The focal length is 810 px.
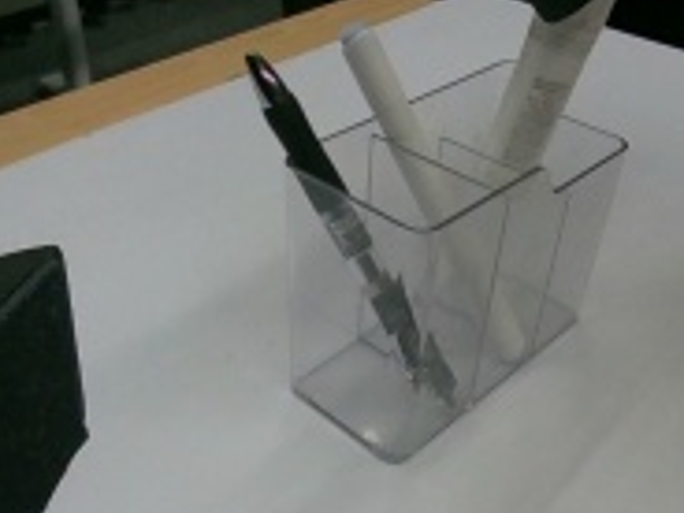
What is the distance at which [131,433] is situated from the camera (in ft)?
0.986

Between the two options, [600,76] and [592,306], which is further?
[600,76]

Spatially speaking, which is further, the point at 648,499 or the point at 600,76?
the point at 600,76

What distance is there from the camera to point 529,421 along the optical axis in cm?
30.9

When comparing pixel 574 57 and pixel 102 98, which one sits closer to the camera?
pixel 574 57

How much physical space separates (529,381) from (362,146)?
0.392 feet

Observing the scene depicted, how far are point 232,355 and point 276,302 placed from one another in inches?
1.52

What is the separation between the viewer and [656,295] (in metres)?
0.376

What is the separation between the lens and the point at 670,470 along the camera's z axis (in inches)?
11.41

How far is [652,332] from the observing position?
0.353 metres

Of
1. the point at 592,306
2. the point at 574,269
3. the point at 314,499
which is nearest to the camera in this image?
the point at 314,499

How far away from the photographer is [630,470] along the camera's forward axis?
0.290m

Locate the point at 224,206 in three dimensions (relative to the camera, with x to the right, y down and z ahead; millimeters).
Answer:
(-62, -26, 431)

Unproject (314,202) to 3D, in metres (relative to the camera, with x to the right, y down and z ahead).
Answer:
(-0.009, -0.017, 0.257)

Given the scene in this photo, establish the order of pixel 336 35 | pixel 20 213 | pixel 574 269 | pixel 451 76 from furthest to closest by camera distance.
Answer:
1. pixel 336 35
2. pixel 451 76
3. pixel 20 213
4. pixel 574 269

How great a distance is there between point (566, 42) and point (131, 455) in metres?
0.213

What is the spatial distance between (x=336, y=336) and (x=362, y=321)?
18mm

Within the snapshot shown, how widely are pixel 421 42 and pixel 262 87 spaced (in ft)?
1.298

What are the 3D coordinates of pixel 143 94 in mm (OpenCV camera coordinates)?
(-140, -113, 582)

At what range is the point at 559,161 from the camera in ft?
1.085

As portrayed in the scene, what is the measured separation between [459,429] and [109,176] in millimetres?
253

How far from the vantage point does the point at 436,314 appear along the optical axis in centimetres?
25.5

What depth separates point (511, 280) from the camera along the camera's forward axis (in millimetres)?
283
